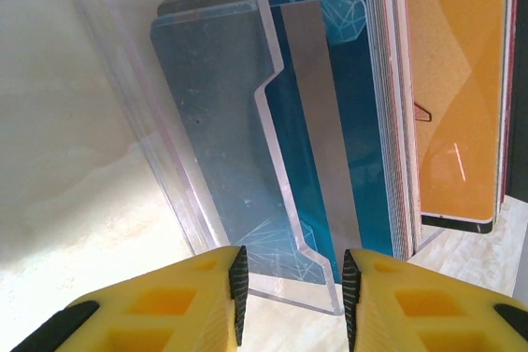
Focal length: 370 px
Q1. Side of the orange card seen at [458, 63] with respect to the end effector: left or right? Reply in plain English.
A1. With respect to the fingers, the orange card seen at [458, 63] is located on the right.

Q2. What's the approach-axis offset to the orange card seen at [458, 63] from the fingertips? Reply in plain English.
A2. The fingertips would draw even with the orange card seen at [458, 63] after a forward move of 0.9 in.

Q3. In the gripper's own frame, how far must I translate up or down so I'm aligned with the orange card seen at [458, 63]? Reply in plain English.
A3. The TCP, moving up or down in gripper coordinates to center on the orange card seen at [458, 63], needs to go 1.8 in up.

